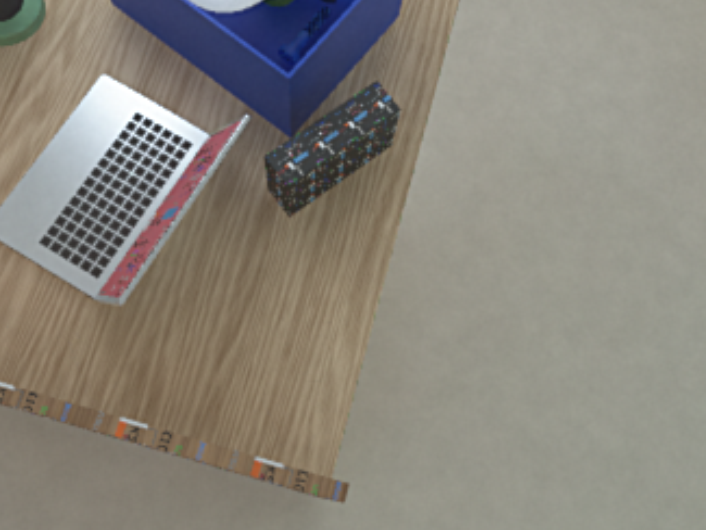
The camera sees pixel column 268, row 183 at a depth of 1.36 m.
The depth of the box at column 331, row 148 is 1.27 m.
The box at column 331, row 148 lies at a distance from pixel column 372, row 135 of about 0.08 m.
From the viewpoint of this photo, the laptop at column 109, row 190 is 1.37 m away.
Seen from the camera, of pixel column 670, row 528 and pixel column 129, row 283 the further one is pixel column 670, row 528.
